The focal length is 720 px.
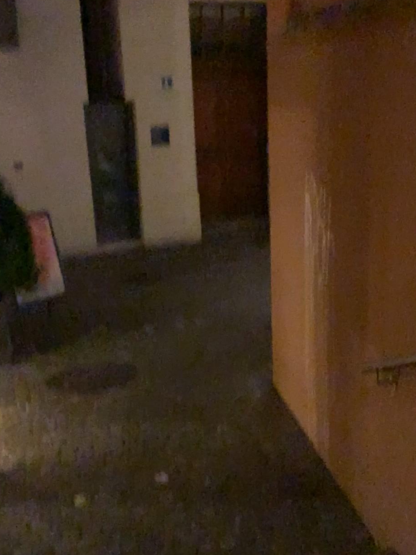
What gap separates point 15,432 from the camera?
4819mm

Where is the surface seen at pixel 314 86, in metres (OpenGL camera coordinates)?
(0.55, 0.99, -3.74)

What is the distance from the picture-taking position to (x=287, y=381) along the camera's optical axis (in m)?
4.75

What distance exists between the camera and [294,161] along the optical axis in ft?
13.7

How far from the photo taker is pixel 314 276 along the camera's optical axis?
3896 millimetres

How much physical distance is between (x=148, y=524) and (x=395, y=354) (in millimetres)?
1623

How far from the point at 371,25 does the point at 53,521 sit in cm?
288

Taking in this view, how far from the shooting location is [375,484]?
10.8 ft

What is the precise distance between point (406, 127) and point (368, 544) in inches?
74.1

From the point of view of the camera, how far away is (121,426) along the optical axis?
4.90 meters

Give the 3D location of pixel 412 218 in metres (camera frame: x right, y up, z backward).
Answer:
(0.78, 0.22, -2.73)

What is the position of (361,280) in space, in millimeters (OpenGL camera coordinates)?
(702, -11, -3284)

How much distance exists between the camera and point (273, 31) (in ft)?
14.3

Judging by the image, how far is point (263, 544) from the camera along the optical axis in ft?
11.3

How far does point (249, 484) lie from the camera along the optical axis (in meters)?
4.10
